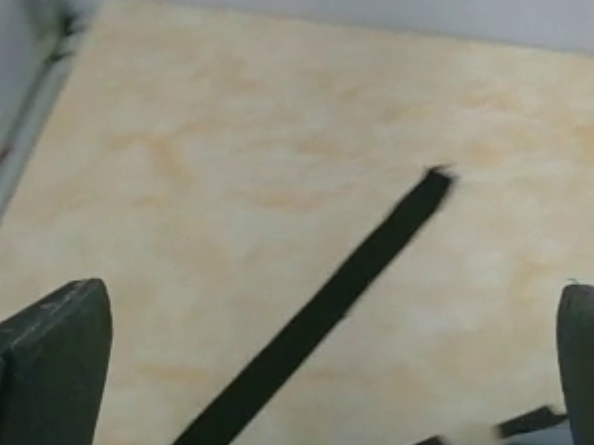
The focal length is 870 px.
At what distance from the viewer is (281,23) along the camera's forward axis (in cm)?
71.9

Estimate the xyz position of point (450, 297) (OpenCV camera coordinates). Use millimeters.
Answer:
(102, 50, 575)

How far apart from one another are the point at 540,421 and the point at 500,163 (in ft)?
0.66

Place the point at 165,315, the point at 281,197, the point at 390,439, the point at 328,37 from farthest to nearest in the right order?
1. the point at 328,37
2. the point at 281,197
3. the point at 165,315
4. the point at 390,439

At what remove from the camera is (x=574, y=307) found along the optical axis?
5.37 inches

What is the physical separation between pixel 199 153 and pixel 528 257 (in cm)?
24.9

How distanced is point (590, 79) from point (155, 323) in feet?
1.27

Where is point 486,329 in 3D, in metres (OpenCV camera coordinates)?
(0.123, 0.069, 0.560)

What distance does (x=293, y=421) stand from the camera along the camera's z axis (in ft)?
1.74

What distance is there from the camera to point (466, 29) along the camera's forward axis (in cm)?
69.6

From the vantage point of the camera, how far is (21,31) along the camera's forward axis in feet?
2.40

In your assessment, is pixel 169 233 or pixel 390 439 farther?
pixel 169 233

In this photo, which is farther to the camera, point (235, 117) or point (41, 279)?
point (235, 117)

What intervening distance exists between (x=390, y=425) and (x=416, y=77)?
0.943 ft

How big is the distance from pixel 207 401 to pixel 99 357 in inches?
15.90

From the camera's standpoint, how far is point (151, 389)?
54.5 cm

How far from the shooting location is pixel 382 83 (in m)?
0.68

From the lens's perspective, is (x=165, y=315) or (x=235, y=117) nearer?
(x=165, y=315)

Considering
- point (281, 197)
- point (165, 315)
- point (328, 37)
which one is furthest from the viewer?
point (328, 37)

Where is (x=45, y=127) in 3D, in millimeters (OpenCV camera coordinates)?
(-191, -73, 665)

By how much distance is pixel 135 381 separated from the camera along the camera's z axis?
548mm

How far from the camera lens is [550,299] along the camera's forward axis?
0.57 m

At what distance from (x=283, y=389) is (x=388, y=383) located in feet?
0.21
